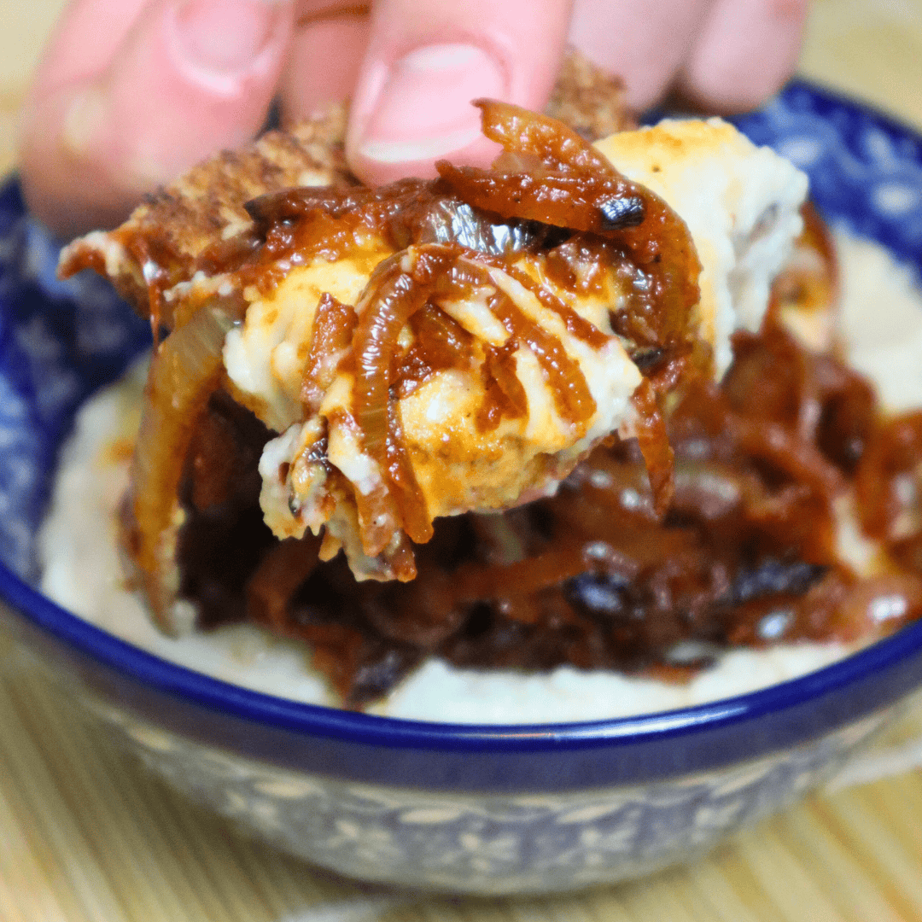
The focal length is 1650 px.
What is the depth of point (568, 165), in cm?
16.3
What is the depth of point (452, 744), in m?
0.159
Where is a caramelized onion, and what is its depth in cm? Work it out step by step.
Location: (169, 446)
Edge pixels: (160, 623), (202, 308)
Size in pixels = sqrt((202 - 160)^2 + (623 - 308)^2) = 318 px
True size ≈ 3.4 cm
Depth = focal length * true size / size in pixels = 1650 * 3.4 / 318 = 17.6 cm
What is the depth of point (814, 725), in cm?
16.9
